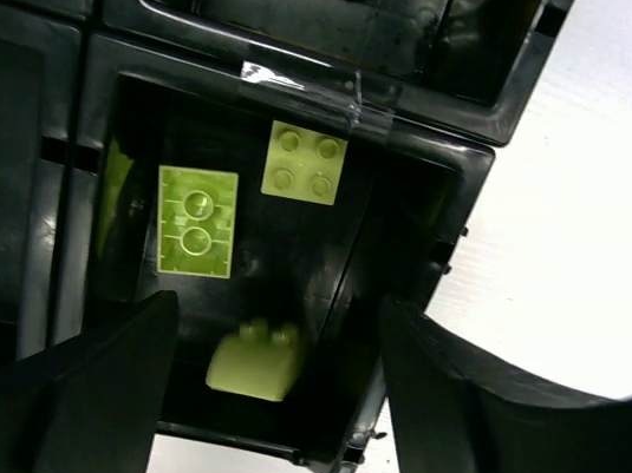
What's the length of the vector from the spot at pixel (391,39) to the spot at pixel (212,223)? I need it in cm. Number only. 10.7
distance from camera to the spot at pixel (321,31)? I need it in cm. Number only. 19.2
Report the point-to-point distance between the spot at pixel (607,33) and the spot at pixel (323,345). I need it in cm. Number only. 19.0
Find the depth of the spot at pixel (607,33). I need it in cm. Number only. 20.5
